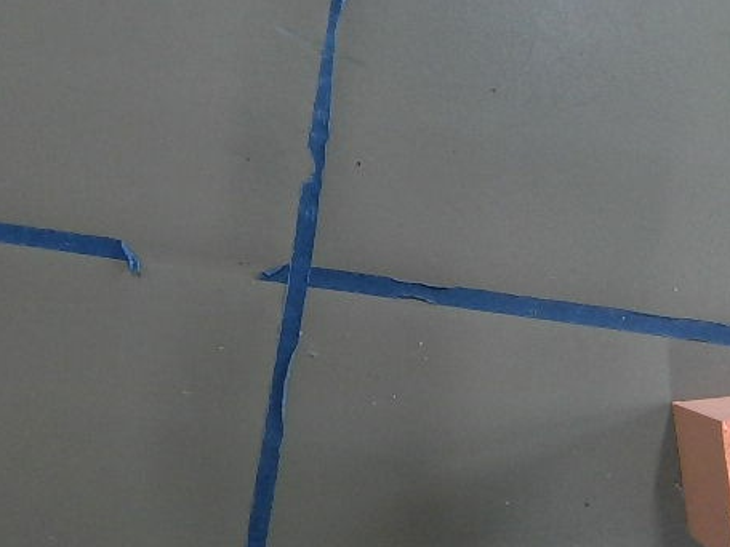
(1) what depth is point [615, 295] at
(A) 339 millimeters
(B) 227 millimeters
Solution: A
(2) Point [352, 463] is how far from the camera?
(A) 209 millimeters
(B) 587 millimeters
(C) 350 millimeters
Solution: C
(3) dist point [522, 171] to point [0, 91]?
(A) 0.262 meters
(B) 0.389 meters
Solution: A
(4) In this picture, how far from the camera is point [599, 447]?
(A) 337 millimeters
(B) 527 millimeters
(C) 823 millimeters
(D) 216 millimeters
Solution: A
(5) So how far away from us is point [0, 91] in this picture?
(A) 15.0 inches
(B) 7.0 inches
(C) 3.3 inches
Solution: A
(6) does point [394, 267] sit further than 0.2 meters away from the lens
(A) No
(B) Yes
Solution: B
